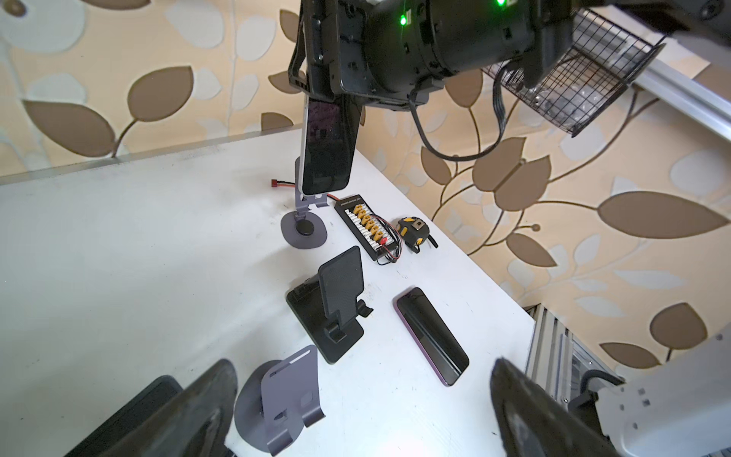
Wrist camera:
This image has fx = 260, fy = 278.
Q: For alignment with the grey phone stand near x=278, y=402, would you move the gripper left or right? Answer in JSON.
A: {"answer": "left"}
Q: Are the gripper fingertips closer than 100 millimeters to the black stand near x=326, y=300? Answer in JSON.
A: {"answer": false}
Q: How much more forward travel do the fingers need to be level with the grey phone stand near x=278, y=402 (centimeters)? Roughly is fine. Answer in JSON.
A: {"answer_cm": 8}
